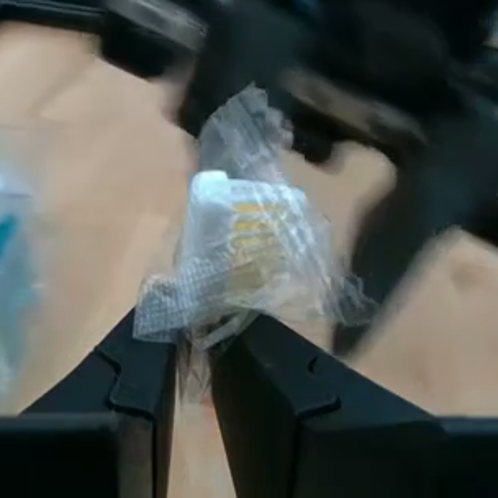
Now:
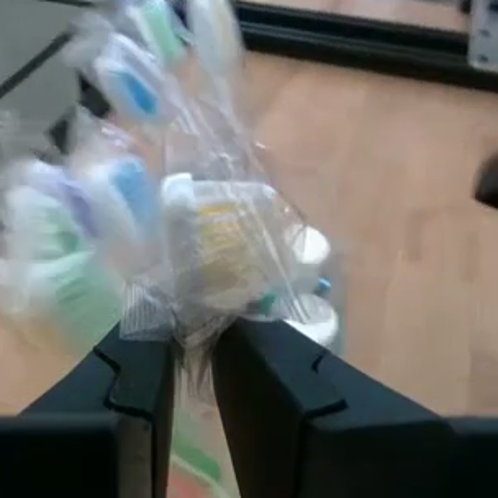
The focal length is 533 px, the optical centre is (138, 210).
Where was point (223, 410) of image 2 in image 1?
on the gripper
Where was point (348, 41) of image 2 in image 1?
hidden
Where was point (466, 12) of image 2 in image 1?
out of view
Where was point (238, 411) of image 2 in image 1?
on the gripper
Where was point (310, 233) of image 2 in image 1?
out of view
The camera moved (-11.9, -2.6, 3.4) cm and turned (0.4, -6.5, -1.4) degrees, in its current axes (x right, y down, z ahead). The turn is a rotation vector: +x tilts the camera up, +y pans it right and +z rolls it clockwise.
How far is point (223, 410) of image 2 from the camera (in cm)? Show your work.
Match in image 1: it moves with the camera, so can't triangulate
Estimated depth: about 9.3 cm
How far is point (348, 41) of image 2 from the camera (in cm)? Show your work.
Match in image 1: hidden, so can't triangulate
Estimated depth: about 50.9 cm
